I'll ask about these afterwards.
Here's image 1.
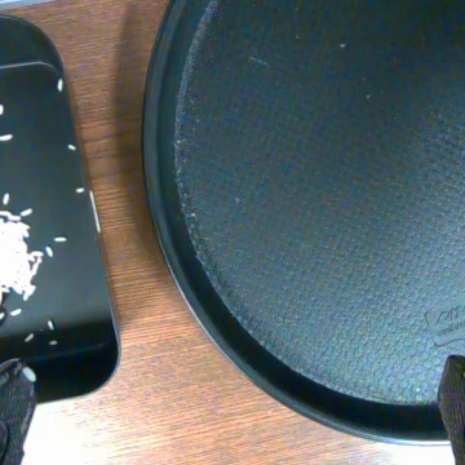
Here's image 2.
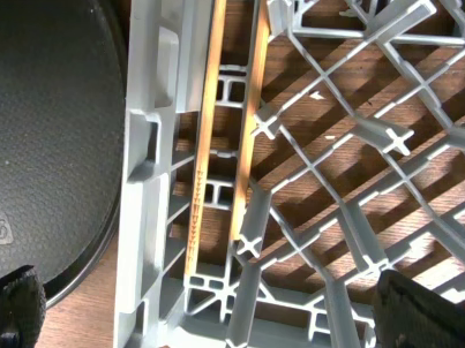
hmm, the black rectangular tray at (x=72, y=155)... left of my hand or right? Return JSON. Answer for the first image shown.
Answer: {"estimate": "left"}
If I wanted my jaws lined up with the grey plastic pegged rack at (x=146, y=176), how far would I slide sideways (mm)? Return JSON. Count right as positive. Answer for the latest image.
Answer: {"right_mm": -27}
